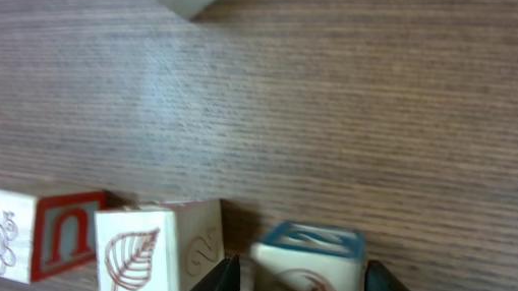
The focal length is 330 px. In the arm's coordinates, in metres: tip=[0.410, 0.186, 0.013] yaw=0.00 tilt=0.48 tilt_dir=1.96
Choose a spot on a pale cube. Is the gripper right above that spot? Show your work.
Pale cube: at (308, 256)
Where the gripper would land: (301, 275)
Gap right in the picture: about 0.005 m
Gap up in the picture: about 0.010 m
Picture right, in the arm's axes = (cos(yaw), sin(yaw)) = (cos(0.00), sin(0.00)) = (1.000, 0.000)
Picture up, in the arm's axes = (-sin(yaw), cos(yaw)) = (0.000, 1.000)
Move = gap right * picture right + gap up * picture up = 0.005 * (1.000, 0.000) + 0.010 * (0.000, 1.000) = (0.005, 0.010) m
Target = tip + move = (0.410, 0.186) + (0.005, 0.010) = (0.415, 0.196) m
Length of the move = sqrt(0.005^2 + 0.010^2) = 0.011 m
Lined up (within 0.02 m)? 0.011 < 0.02, so yes
